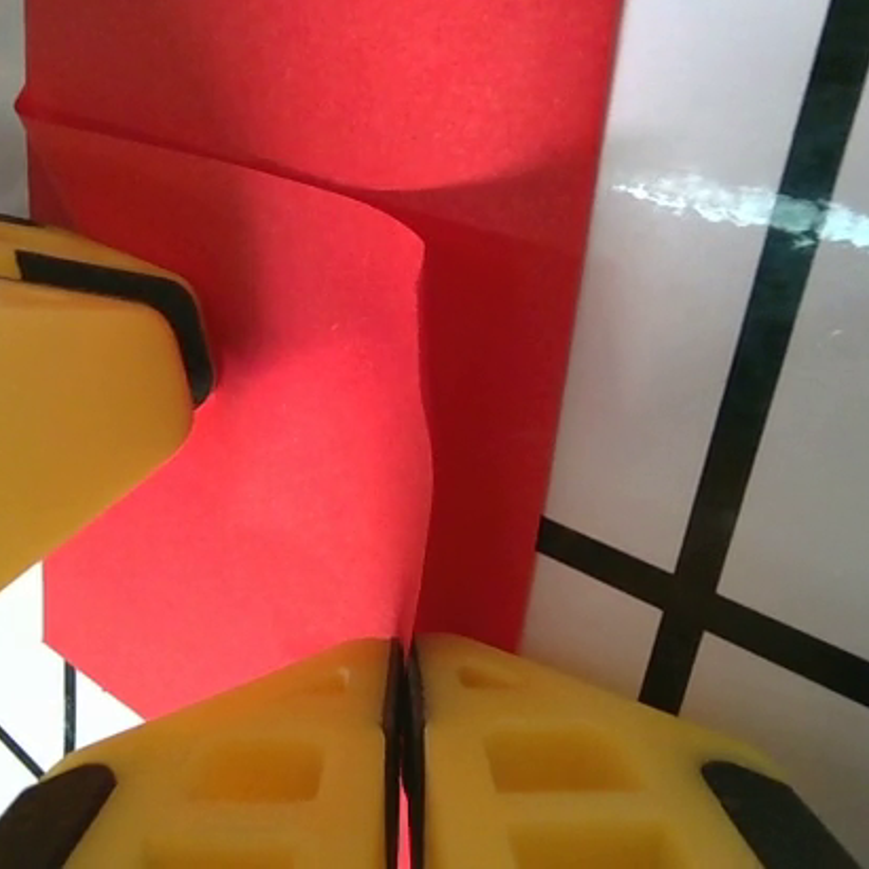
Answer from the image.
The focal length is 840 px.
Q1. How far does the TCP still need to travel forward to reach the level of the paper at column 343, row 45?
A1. ~1.1 in

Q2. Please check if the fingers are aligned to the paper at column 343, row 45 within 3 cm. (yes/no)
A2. no

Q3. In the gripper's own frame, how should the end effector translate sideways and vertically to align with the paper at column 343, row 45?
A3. left by 0.3 in / up by 2.5 in

